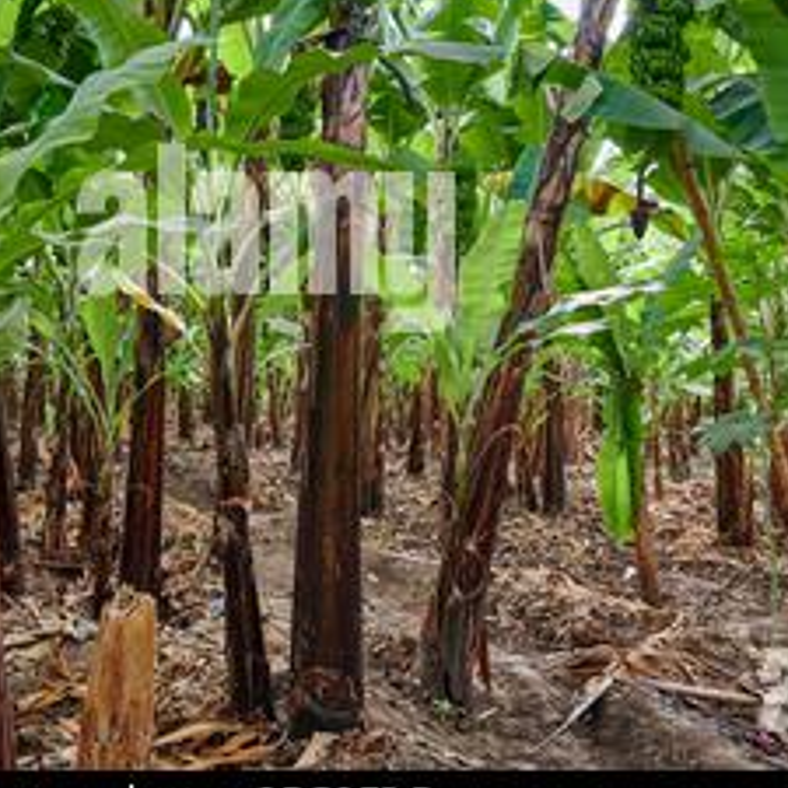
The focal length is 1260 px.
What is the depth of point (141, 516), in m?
5.534
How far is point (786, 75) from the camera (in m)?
4.891
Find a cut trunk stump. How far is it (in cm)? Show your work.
Pixel: (120, 688)
Edges: (110, 768), (134, 593)
Span in pixels = √((134 - 110)² + (768 - 593)²) = 177 px
Actual span ≈ 48.0 cm
Depth = focal length × actual span / span in pixels = 1260 × 48.0 / 177 = 341.7 cm
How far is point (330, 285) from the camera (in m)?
4.538
